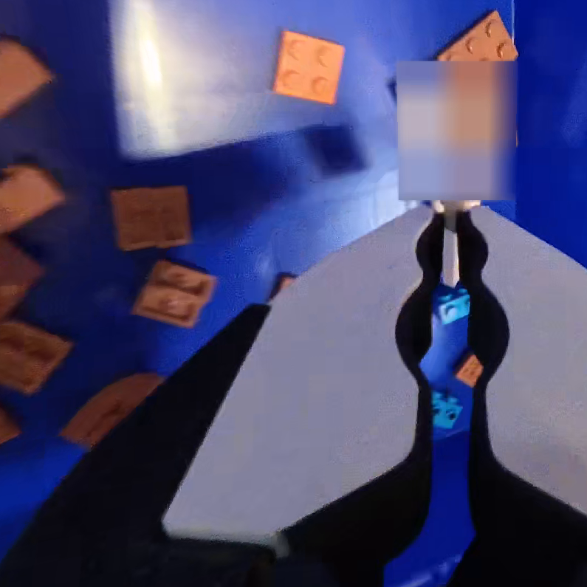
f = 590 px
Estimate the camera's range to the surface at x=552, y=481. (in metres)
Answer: 0.066
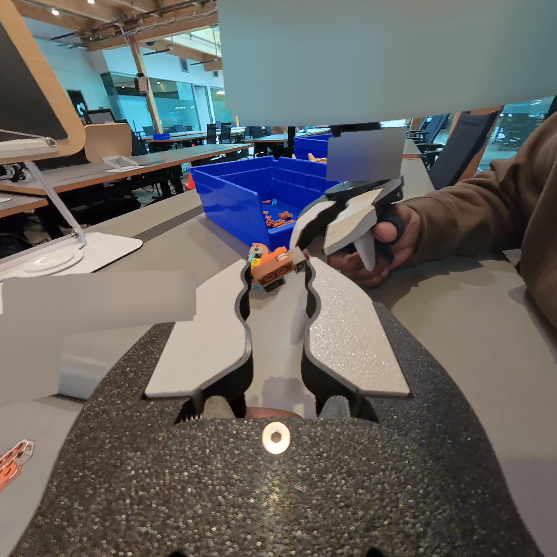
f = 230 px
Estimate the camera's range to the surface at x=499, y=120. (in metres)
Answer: 4.219
